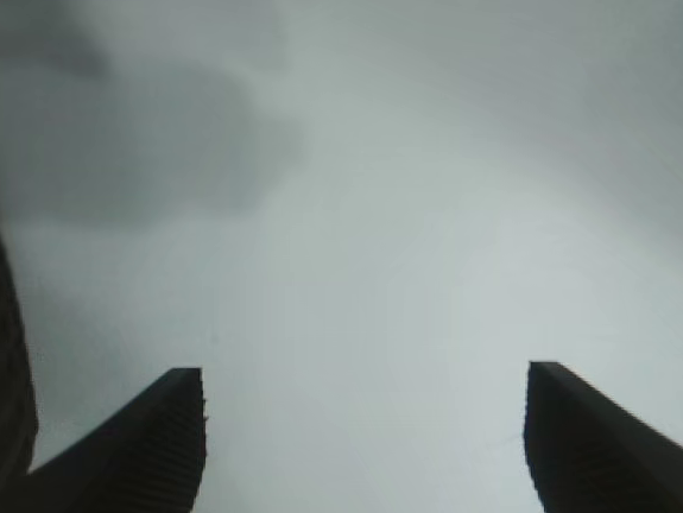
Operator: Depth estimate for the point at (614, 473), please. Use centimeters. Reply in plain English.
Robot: The camera is 8.5 centimetres from the point at (614, 473).
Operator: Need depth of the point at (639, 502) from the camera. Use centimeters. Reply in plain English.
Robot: Estimated at 7.7 centimetres.
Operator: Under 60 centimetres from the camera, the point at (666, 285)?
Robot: Yes.
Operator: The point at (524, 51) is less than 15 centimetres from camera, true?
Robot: No.
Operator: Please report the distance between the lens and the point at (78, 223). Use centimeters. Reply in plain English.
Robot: Estimated at 30.6 centimetres.
